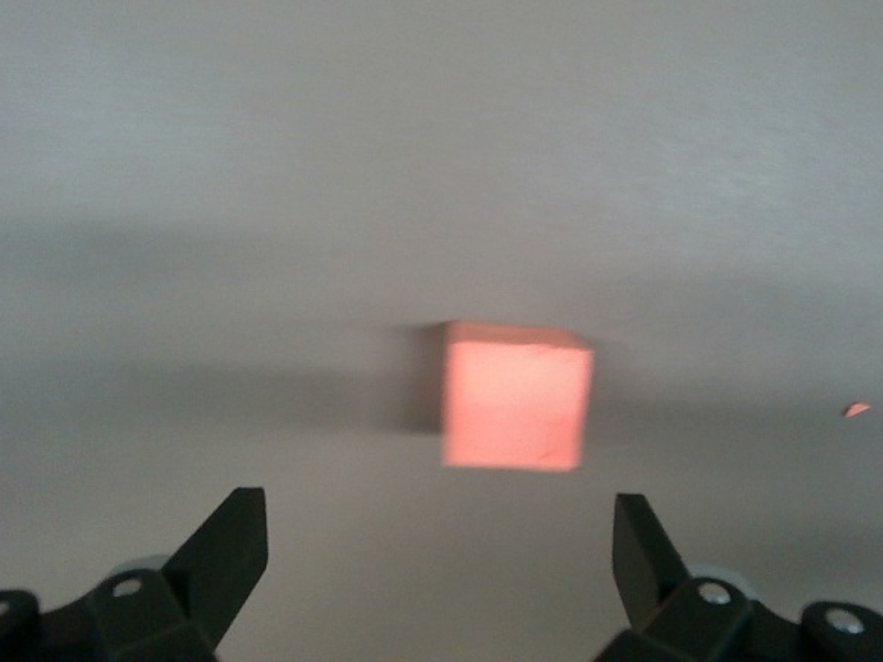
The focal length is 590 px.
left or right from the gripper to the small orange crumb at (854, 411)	Right.
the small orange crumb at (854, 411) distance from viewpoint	342 millimetres.
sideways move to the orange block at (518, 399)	28 millimetres to the right.
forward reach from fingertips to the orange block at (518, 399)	102 millimetres.
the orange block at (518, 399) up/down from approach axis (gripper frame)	10 millimetres up.
